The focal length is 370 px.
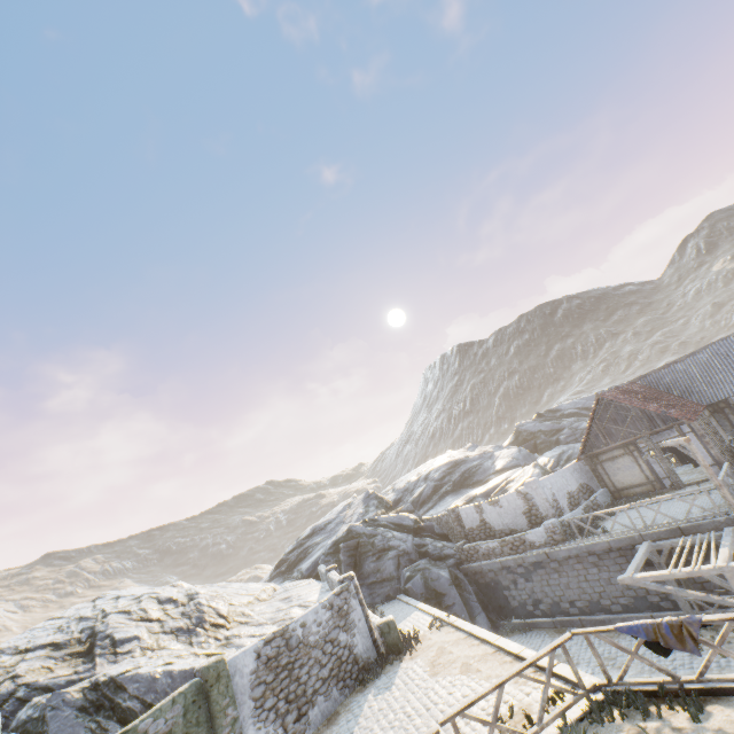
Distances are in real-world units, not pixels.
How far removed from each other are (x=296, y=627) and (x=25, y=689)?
9605 millimetres

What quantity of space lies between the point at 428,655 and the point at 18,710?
13.8 m

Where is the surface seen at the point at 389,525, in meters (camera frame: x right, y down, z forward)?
(1.57, 11.12, 25.70)

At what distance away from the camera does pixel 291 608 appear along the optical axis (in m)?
18.7

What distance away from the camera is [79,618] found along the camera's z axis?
17.8m

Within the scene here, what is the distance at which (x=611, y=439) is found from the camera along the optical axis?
69.6 ft

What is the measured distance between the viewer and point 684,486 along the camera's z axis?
19.1 metres

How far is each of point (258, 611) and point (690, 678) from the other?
18611 mm

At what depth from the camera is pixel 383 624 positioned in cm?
1438

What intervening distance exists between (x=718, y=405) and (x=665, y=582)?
13373 millimetres

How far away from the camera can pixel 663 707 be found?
22.6ft

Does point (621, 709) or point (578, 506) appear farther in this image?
point (578, 506)

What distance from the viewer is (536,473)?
2561cm

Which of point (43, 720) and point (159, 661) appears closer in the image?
point (43, 720)

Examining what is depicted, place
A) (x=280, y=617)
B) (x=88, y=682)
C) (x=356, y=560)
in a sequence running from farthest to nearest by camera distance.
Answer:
(x=356, y=560) → (x=280, y=617) → (x=88, y=682)

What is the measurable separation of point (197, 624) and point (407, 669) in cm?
1016

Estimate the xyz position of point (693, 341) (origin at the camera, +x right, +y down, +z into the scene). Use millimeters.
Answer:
(61345, -4852, 69000)

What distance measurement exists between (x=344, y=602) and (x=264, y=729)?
446 centimetres

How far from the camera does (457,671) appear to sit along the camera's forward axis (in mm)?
11133

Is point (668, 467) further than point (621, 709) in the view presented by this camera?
Yes

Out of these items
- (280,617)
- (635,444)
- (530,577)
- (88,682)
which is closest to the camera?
(88,682)

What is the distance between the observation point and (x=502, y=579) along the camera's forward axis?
20484mm

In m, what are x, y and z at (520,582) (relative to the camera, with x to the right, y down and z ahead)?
(8.22, 11.54, 19.70)
